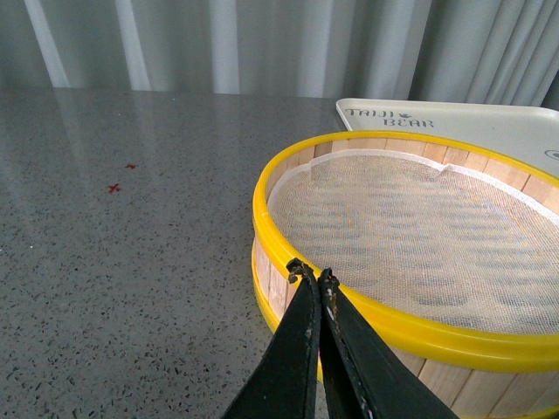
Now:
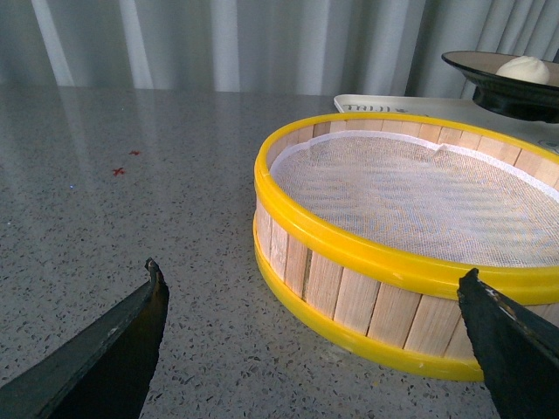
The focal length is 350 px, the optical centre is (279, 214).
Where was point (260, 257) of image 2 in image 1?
[259, 292]
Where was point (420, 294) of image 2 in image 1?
[424, 358]
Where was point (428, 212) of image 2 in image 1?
[432, 243]
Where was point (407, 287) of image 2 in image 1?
[411, 351]
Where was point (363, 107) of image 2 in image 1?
[366, 112]
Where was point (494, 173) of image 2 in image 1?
[501, 197]
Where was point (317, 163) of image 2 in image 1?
[318, 185]
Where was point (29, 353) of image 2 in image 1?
[19, 405]
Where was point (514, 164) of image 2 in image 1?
[521, 189]
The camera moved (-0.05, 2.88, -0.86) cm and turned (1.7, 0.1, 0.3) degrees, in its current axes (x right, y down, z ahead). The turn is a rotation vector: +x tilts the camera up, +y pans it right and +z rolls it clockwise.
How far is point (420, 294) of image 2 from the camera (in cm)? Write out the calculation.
Same point in image 1: (424, 358)
Lens distortion: small
Without the rotation = (424, 358) rotated by (-1.7, -0.1, -0.3) degrees = (426, 369)
Disparity in y = 369 − 294 = 75 px
Pixels from centre = 369 − 214 = 155 px
Depth = (focal length × move down − pixels from centre × move ahead) / disparity = (350 × 2.88 − 155 × (-0.86)) / 75 = (1008 − (-133.3)) / 75 = 1141.3 / 75 = 15.2 cm
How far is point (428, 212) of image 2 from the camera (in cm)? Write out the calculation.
Same point in image 1: (432, 243)
Lens distortion: small
Without the rotation = (432, 243) rotated by (-1.7, -0.1, -0.3) degrees = (432, 253)
Disparity in y = 253 − 212 = 41 px
Pixels from centre = 253 − 214 = 39 px
Depth = (focal length × move down − pixels from centre × move ahead) / disparity = (350 × 2.88 − 39 × (-0.86)) / 41 = (1008 − (-33.54)) / 41 = 1041.54 / 41 = 25.4 cm
